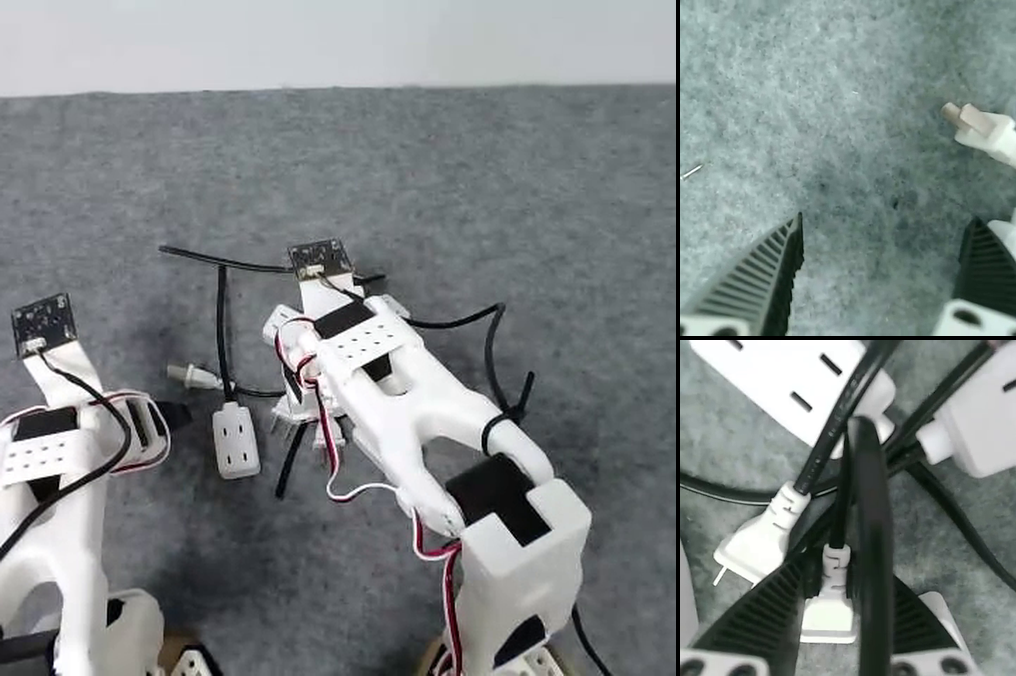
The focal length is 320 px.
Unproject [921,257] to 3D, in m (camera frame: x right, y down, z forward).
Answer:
(0.033, 0.040, 0.143)

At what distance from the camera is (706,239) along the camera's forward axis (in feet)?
0.428

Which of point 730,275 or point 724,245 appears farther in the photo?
point 724,245

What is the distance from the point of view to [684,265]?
13.1cm

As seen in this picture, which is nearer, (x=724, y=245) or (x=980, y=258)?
(x=980, y=258)

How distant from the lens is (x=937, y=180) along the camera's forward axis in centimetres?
14.0

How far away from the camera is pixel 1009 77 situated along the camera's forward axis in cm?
13.9

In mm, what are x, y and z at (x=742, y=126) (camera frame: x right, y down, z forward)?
(-43, -17, 127)

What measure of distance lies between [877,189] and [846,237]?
0.082 feet

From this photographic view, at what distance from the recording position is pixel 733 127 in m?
0.127

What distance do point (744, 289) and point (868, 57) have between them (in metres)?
0.098

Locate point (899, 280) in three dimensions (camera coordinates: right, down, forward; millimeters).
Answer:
(23, 50, 143)

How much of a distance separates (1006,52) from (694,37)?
0.421 feet

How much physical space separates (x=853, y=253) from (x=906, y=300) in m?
0.033

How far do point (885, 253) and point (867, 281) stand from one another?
0.015 meters

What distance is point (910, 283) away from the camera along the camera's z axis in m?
0.143

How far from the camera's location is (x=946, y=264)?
0.145 m

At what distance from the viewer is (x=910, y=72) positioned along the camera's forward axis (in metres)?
0.134

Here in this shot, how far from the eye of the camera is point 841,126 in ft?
0.434

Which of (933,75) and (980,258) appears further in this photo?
(933,75)

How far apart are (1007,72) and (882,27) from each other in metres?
0.058
